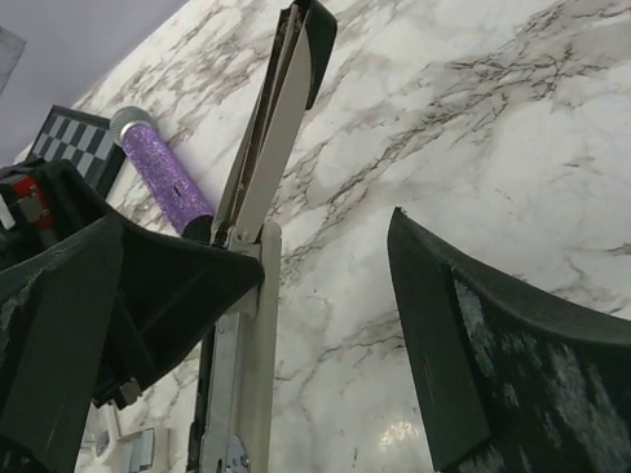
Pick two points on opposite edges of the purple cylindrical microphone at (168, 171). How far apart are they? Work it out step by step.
Actual span: about 3.8 cm
Edges: (148, 185), (180, 163)
Span in the image = sqrt((180 - 148)^2 + (185 - 163)^2) = 39 px
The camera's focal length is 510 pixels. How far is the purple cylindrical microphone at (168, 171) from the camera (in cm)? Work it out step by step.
Depth = focal length * actual span / span in the image = 510 * 3.8 / 39 = 49.7 cm
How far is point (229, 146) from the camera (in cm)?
48.9
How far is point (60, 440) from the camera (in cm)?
10.6
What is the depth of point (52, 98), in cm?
85.8
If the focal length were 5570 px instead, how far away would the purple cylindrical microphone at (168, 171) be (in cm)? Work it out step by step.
Depth = focal length * actual span / span in the image = 5570 * 3.8 / 39 = 542.7 cm
